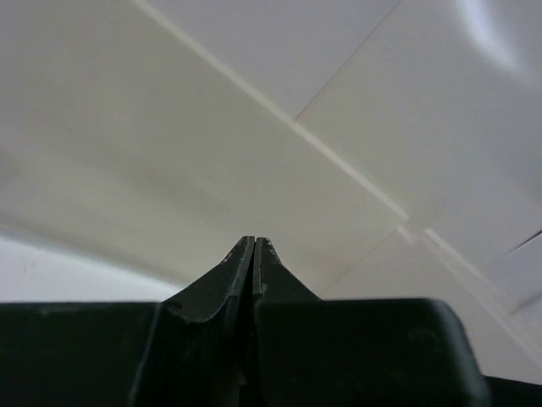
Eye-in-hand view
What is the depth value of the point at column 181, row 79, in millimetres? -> 616 mm.
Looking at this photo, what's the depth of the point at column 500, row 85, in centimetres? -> 81.5 cm.
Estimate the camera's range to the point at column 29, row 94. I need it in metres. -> 0.566 m.
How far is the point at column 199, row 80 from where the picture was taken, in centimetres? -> 62.5 cm.
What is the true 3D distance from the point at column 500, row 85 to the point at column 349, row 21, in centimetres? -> 46.4 cm.
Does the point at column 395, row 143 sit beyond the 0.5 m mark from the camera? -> Yes.
